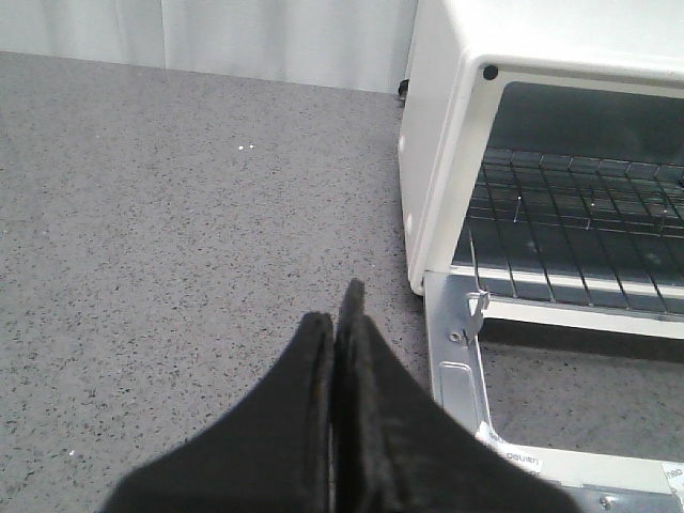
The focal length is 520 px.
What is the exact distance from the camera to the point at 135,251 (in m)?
0.421

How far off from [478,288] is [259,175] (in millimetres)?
257

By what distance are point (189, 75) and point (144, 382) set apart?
473 millimetres

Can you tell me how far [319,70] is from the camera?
693 millimetres

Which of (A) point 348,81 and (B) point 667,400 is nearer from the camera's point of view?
(B) point 667,400

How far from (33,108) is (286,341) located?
0.431 metres

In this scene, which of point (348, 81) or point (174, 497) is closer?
point (174, 497)

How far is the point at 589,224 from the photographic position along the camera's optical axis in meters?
0.453

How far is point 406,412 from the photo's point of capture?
77mm

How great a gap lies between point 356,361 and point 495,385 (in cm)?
28.2

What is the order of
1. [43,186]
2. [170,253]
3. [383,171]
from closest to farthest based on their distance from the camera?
[170,253], [43,186], [383,171]

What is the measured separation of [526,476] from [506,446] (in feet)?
0.797

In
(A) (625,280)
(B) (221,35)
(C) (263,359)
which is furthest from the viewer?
(B) (221,35)

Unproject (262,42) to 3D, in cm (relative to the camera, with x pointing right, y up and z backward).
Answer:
(-10.3, 24.3, -67.3)

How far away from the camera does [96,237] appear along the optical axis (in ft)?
1.409

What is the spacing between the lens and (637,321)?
35.6cm

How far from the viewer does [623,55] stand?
274 mm

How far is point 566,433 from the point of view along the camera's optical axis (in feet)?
1.071

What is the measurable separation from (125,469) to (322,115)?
0.448 meters

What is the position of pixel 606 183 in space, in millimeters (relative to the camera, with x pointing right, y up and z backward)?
(247, 46, -495)

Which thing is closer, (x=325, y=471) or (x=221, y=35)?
(x=325, y=471)

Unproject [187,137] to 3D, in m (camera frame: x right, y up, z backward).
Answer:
(-0.167, 0.103, -0.566)

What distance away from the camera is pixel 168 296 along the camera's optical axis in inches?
15.24
